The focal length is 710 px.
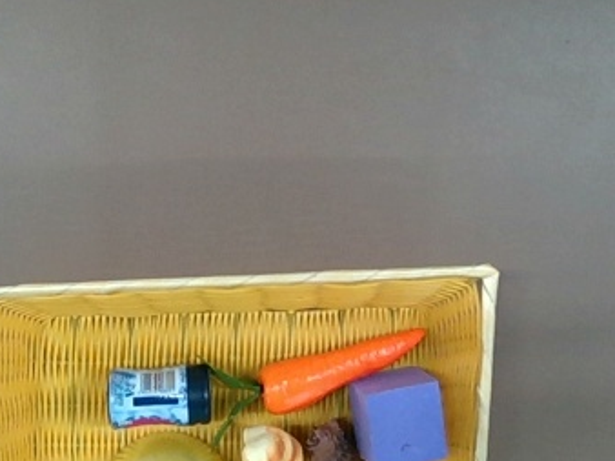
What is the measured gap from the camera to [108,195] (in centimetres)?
55.5

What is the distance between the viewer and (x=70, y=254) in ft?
1.818

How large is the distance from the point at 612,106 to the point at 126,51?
1.302 ft

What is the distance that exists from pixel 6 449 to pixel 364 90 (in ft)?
1.313

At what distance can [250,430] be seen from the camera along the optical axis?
53.0 cm

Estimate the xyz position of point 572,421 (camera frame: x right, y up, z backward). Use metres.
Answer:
(0.229, -0.166, -0.623)

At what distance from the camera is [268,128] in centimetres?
57.0

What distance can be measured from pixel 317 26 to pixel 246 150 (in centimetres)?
11.2

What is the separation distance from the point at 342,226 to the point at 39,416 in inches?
11.62

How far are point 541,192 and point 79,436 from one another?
434mm

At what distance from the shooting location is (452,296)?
56.7 cm

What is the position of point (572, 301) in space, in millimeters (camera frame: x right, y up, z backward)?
(223, -61, -615)

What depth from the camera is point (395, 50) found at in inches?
22.82

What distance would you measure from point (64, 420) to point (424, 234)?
33.5 cm

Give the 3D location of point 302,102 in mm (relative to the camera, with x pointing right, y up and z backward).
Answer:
(-5, 101, -572)

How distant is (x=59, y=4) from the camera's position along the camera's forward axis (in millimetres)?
540

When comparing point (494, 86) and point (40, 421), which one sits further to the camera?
point (494, 86)

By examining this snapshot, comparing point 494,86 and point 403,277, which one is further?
point 494,86

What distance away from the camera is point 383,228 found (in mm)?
589

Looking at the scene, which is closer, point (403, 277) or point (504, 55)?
point (403, 277)

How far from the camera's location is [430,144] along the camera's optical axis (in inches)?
23.18
